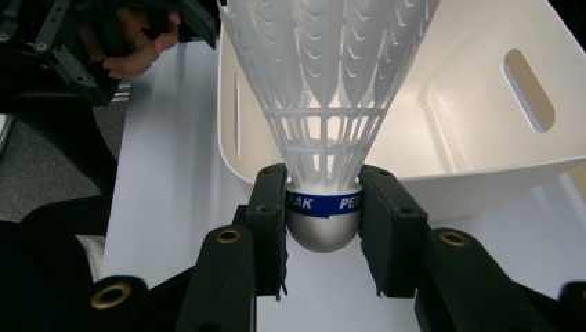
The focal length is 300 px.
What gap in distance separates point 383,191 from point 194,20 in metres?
0.226

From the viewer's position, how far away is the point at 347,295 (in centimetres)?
28.1

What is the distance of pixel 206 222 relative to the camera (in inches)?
12.40

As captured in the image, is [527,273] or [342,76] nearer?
[342,76]

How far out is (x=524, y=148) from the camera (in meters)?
0.262

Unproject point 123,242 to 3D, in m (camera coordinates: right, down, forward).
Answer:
(-0.173, 0.079, 0.307)

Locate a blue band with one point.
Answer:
(326, 205)

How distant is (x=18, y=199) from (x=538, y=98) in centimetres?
140.3

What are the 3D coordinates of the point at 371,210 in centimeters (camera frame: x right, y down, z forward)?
(2.2, 1.3, 8.4)

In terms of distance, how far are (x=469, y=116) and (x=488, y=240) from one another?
0.432 ft

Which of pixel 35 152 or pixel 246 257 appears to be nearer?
pixel 246 257

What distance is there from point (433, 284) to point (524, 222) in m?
0.322

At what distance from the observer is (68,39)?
21.1 cm

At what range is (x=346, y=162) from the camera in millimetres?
76

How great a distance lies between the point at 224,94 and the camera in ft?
0.693

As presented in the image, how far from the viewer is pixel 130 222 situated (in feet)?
1.036

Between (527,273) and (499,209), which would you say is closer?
(527,273)

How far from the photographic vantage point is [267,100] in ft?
0.234
